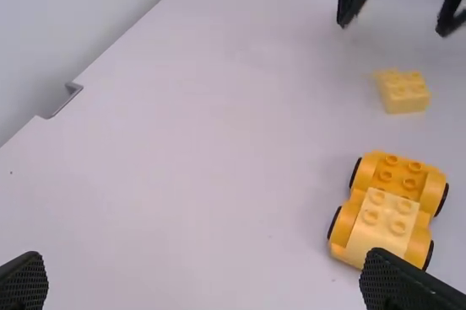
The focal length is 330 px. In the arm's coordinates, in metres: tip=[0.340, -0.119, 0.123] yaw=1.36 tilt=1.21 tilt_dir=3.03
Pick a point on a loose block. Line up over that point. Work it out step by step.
Loose block: pixel (403, 92)
Spot straight below the gripper: below the image
Offset right in the image ~ 0.149 m
Offset up in the image ~ 0.196 m
Image right, in the arm's axes = (cos(yaw), sin(yaw)) = (cos(1.36), sin(1.36)) = (0.209, 0.978)
Image up, in the arm's axes = (-sin(yaw), cos(yaw)) = (-0.978, 0.209)
Move = offset right * image right + offset up * image up = 0.149 * (0.209, 0.978) + 0.196 * (-0.978, 0.209) = (-0.161, 0.187) m
Target = tip + move = (0.340, -0.119) + (-0.161, 0.187) = (0.179, 0.068) m
Length of the move = sqrt((-0.161)**2 + 0.187**2) = 0.247 m
Already lined up (within 0.02 m)? 0.247 >= 0.02, so no
